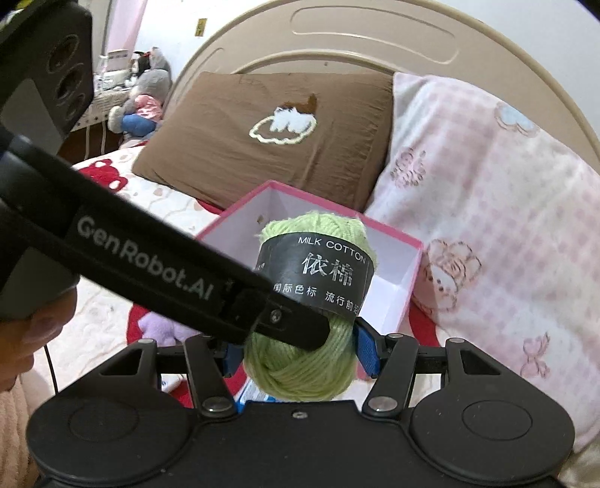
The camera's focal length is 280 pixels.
[request] What's the depth of the spot at pixel 180,146 in this frame? Reply in plain English.
[reply] The spot at pixel 180,146 has a depth from the camera of 59.7 cm.
[request] How far is the spot at pixel 239,334 from me, looking through this camera? Reply in plain English.
[reply] Relative to the camera, the spot at pixel 239,334 sits at a depth of 8.1 cm.
[request] For this image, determine the depth of the spot at pixel 502,360. Reply in plain English.
[reply] The spot at pixel 502,360 sits 33.0 cm from the camera.
[request] Which is closer: the spot at pixel 285,217, the spot at pixel 225,63? Reply in plain English.
[reply] From the camera's viewpoint, the closer of the spot at pixel 285,217 and the spot at pixel 225,63 is the spot at pixel 285,217.
[request] Tell me how far into the scene the spot at pixel 476,298 sits, measured from the camera. Reply in plain English.
[reply] In camera coordinates, the spot at pixel 476,298 has a depth of 36.7 cm.
[request] Are the camera and the spot at pixel 461,60 separated by more than 80 cm? (yes/no)
[reply] no
